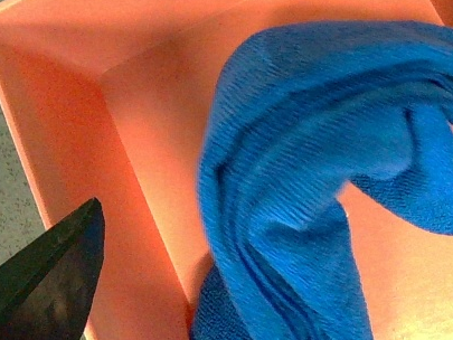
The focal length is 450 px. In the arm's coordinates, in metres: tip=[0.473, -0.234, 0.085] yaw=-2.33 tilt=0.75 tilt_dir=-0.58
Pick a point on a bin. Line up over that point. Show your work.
Bin: at (44, 110)
Going straight down, the gripper lands at: (297, 211)
Offset right in the image ≈ -0.132 m
Offset up in the image ≈ 0.049 m
Image right, in the arm's axes = (cos(yaw), sin(yaw)) = (cos(-2.33), sin(-2.33)) = (-0.688, -0.725)
Image up, in the arm's axes = (-sin(yaw), cos(yaw)) = (0.725, -0.688)
Move = offset right · image right + offset up · image up = -0.132 · (-0.688, -0.725) + 0.049 · (0.725, -0.688) = (0.126, 0.062) m
New position = tip + move = (0.473, -0.234) + (0.126, 0.062) = (0.599, -0.172) m
Distance to move = √(0.126² + 0.062²) = 0.140 m
Lined up already (within 0.02 m)? 0.140 ≥ 0.02, so no
